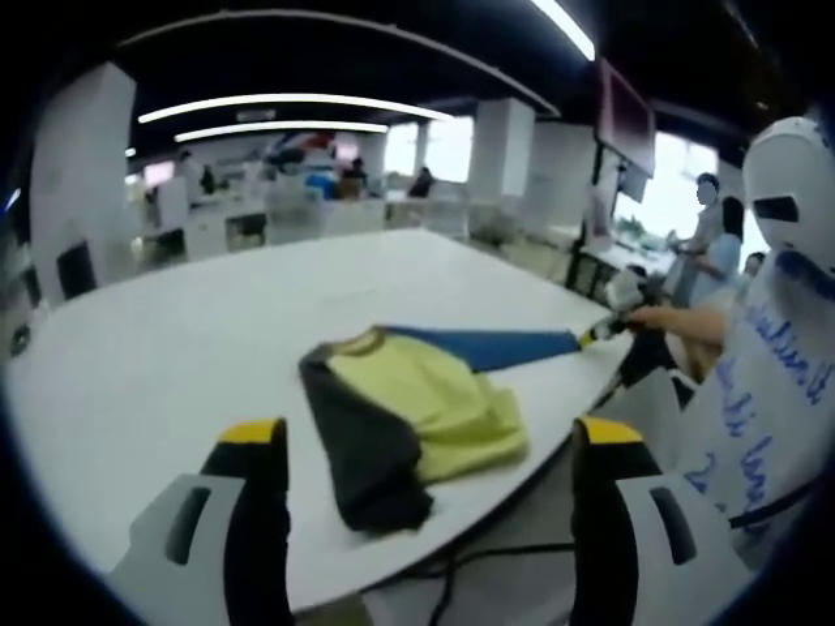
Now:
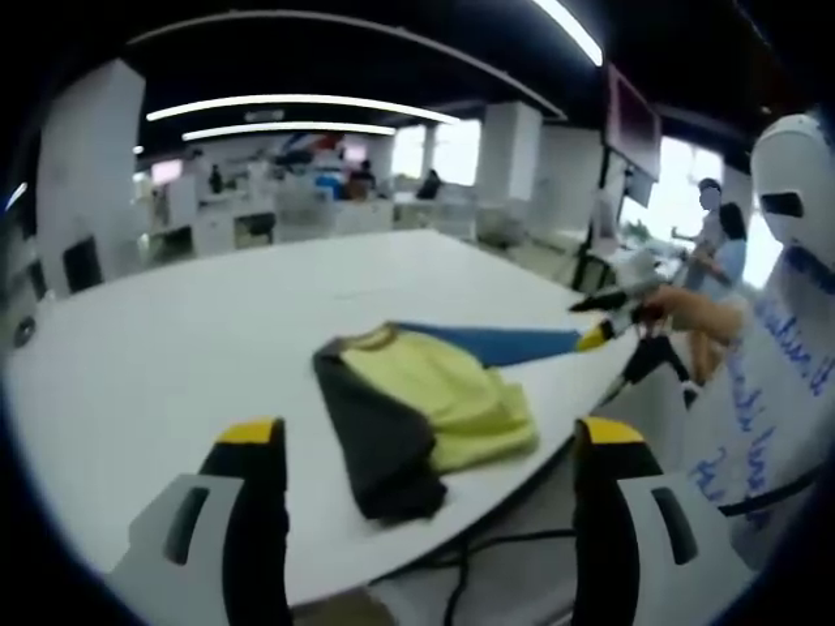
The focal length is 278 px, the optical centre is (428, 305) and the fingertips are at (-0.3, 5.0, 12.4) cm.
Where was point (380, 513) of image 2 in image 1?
[364, 525]
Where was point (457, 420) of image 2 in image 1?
[444, 428]
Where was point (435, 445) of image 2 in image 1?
[421, 454]
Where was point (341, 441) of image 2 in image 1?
[326, 449]
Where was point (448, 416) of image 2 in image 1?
[435, 424]
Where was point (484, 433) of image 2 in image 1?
[473, 441]
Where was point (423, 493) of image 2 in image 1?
[409, 504]
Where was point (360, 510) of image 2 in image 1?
[344, 521]
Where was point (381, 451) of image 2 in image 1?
[366, 461]
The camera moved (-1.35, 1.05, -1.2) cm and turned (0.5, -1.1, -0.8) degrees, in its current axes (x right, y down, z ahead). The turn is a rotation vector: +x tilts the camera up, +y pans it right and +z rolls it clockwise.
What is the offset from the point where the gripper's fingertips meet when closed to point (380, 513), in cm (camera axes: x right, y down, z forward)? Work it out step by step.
In image 1: (364, 525)
Lens distortion: too large to triangulate
Estimated depth ≈ 21.6 cm
Right of the camera ≈ -4.8 cm
Down from the camera ≈ 20.7 cm
From the fingertips = (right, down, depth) - fingertips = (-4.8, 20.7, 21.6) - (-0.3, 5.0, 12.4) = (-4.5, 15.7, 9.2) cm
Between the fingers? no
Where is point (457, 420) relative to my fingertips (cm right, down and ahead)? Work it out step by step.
In image 1: (444, 428)
Lens distortion: too large to triangulate
Estimated depth ≈ 34.7 cm
Right of the camera ≈ 3.8 cm
Down from the camera ≈ 15.4 cm
From the fingertips = (right, down, depth) - fingertips = (3.8, 15.4, 34.7) - (-0.3, 5.0, 12.4) = (4.1, 10.4, 22.3) cm
Between the fingers? no
